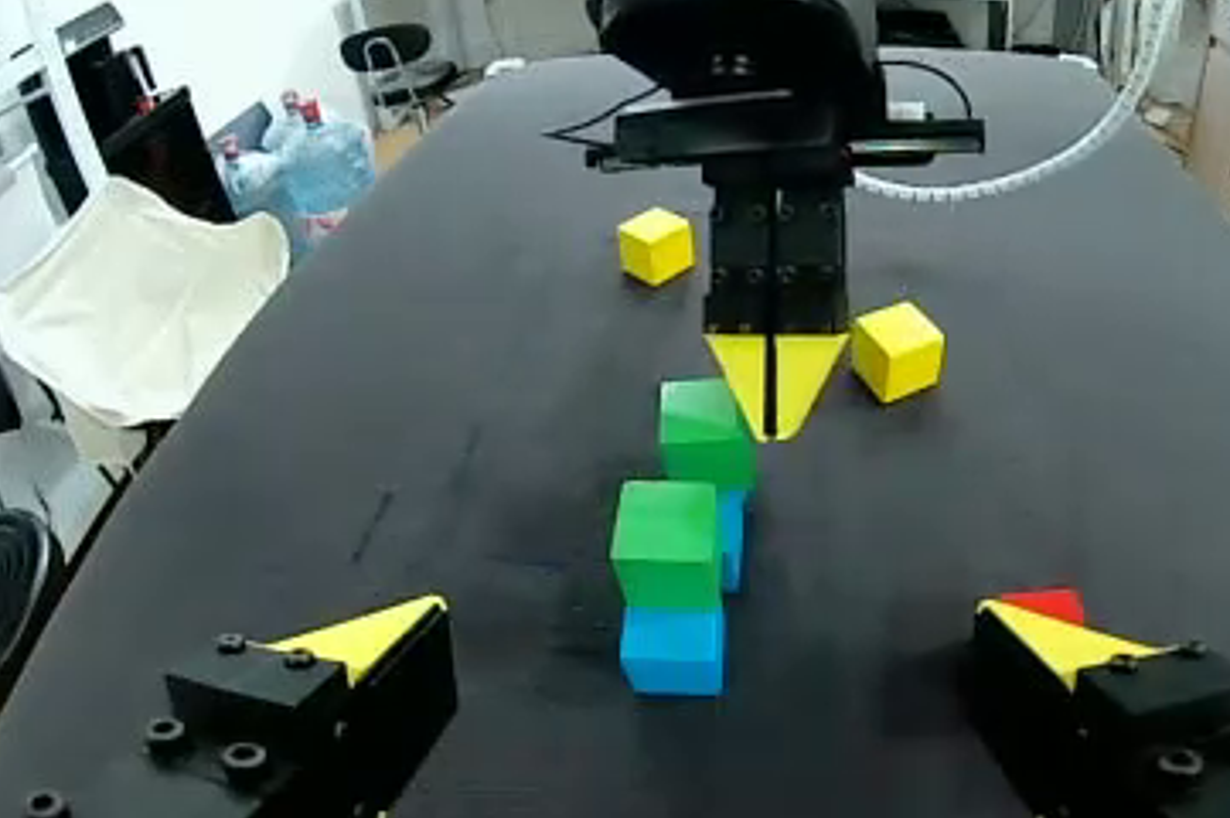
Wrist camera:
depth reading for the yellow cube @ (897, 342): 31.1 cm
the green cube @ (669, 519) physical width: 3.2 cm
range the blue cube @ (669, 649) to the green cube @ (669, 519): 4.2 cm
the yellow cube @ (897, 342) breadth: 4.1 cm
